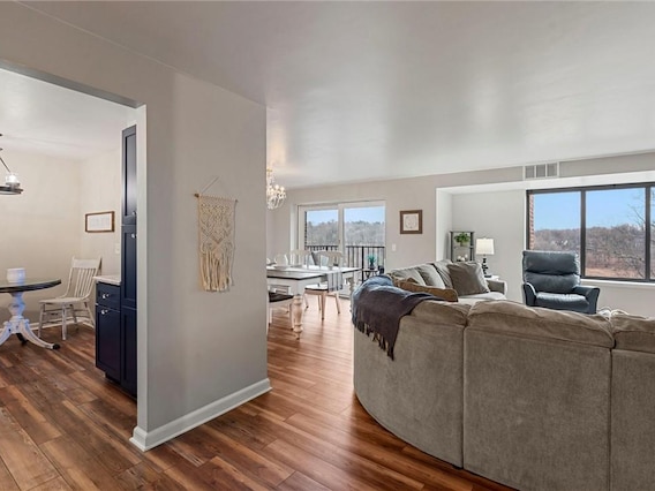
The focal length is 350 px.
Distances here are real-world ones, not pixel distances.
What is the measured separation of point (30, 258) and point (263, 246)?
157 inches

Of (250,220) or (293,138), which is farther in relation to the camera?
(293,138)

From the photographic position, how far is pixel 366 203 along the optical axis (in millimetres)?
6988

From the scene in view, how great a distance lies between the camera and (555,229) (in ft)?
18.8

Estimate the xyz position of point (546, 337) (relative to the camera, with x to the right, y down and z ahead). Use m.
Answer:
(1.04, 0.44, 1.61)

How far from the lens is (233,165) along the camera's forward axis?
8.81ft

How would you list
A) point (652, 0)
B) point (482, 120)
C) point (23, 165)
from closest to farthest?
point (652, 0) → point (482, 120) → point (23, 165)

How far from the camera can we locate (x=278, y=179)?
6614 millimetres

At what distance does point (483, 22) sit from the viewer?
1.75 m

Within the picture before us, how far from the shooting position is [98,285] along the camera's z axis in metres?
3.17

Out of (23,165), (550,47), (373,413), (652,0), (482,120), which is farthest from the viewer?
(23,165)

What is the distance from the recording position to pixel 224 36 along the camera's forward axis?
75.6 inches

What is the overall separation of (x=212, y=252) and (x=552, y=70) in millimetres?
2635

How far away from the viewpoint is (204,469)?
6.33 ft

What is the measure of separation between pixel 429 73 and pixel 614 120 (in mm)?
2195

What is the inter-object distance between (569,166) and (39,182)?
7.31 m

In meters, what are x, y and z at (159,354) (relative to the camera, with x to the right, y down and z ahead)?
(-1.05, 0.68, 2.23)

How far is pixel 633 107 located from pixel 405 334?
286cm

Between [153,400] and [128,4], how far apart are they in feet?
7.08

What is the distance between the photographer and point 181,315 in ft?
7.73

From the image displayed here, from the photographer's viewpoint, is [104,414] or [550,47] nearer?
[550,47]

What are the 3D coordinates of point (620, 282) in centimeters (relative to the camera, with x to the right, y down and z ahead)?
(441, 56, 504)

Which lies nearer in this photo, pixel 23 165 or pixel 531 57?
pixel 531 57
